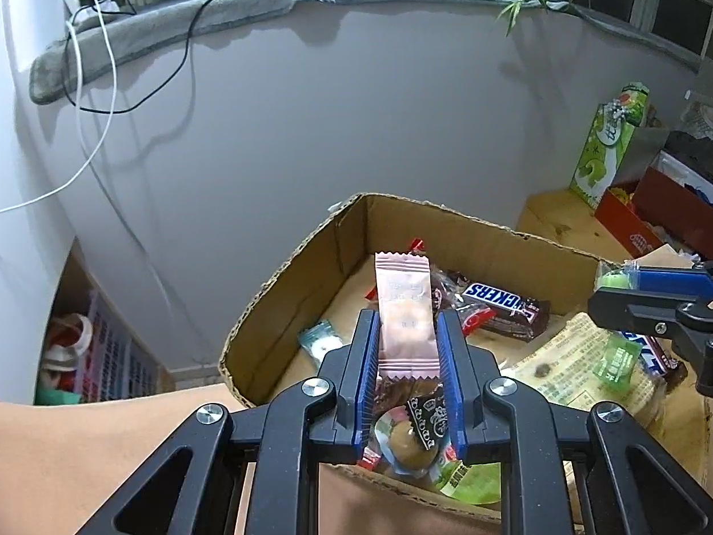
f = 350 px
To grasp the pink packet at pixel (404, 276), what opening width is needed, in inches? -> Looks like 0.7 in.
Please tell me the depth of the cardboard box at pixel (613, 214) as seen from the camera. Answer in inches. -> I'd estimate 27.8 in.
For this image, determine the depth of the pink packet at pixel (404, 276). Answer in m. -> 0.132 m or so.
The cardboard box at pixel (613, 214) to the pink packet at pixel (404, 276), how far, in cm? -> Roughly 74.4 cm.
